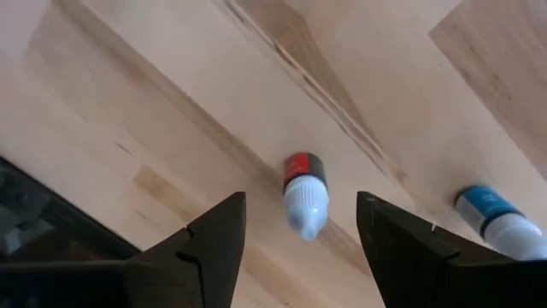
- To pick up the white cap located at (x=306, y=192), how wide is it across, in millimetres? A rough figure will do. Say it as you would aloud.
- fifteen millimetres
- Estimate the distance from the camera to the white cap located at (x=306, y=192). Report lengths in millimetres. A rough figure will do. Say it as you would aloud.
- one hundred one millimetres
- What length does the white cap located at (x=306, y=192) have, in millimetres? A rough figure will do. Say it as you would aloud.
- twenty-three millimetres
